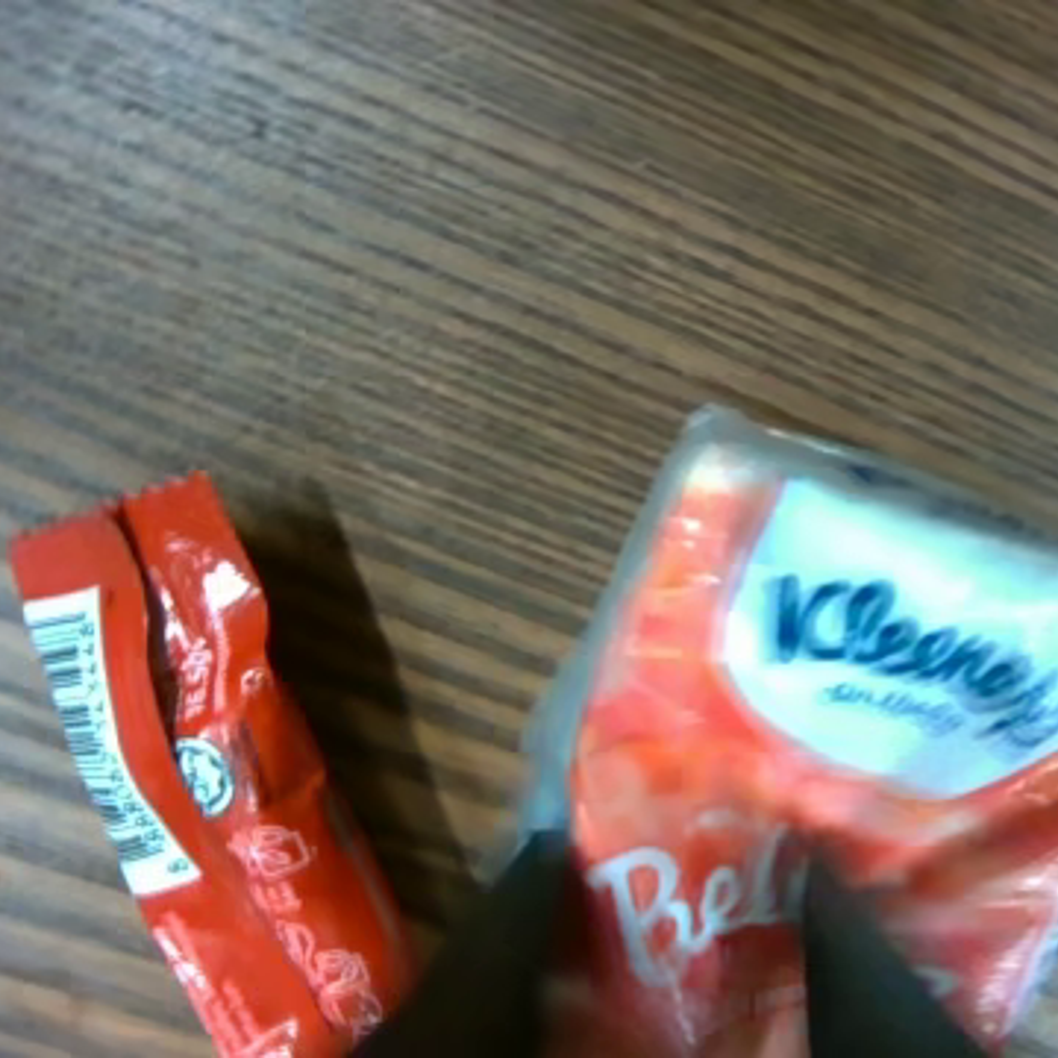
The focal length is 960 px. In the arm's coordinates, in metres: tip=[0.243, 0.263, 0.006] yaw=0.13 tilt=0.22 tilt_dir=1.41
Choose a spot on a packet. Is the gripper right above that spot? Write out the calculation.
Packet: pixel (254, 877)
Where the gripper would land: (670, 876)
Gap right in the image ~ -0.043 m
Gap up in the image ~ -0.002 m
Image right, in the arm's axes = (cos(yaw), sin(yaw)) = (cos(0.13), sin(0.13)) = (0.992, 0.130)
Image up, in the arm's axes = (-sin(yaw), cos(yaw)) = (-0.130, 0.992)
Move = gap right * image right + gap up * image up = -0.043 * (0.992, 0.130) + (-0.002) * (-0.130, 0.992) = (-0.042, -0.008) m
Target = tip + move = (0.243, 0.263) + (-0.042, -0.008) = (0.201, 0.255) m
Length of the move = sqrt((-0.042)**2 + (-0.008)**2) = 0.043 m
Lined up (within 0.02 m)? 0.043 >= 0.02, so no
